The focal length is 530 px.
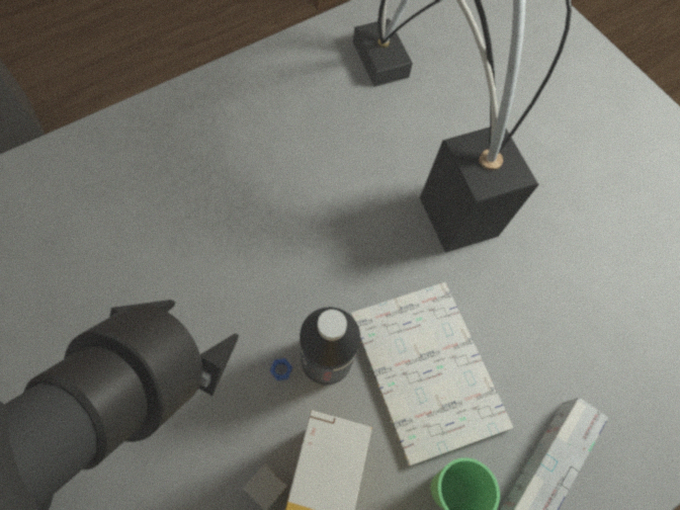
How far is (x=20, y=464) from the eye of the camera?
9.79 inches

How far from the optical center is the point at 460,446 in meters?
0.67

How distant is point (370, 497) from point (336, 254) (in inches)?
12.73

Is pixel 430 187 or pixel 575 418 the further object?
pixel 430 187

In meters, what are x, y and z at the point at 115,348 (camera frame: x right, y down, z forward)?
(-0.140, 0.059, 0.326)

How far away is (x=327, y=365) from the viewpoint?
0.59m

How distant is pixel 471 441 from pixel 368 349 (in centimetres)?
16.7

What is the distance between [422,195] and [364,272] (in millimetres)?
148

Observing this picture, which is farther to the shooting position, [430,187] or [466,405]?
[430,187]

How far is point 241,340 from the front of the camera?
721 millimetres

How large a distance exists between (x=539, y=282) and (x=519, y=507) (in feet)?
1.00

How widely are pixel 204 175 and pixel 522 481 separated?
603 millimetres

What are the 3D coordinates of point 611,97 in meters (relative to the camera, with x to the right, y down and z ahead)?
(0.447, -0.260, 0.922)

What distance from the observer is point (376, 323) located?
2.392 feet

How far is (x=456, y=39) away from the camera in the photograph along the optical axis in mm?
956

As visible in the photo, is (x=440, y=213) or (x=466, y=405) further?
(x=440, y=213)

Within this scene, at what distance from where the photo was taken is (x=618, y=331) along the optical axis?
2.496 feet

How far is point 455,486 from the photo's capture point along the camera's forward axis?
0.66 metres

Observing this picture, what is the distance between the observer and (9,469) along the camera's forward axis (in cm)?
24.2

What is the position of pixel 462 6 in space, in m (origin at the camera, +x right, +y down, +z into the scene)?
(0.135, -0.275, 0.605)

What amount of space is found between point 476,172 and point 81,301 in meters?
0.56
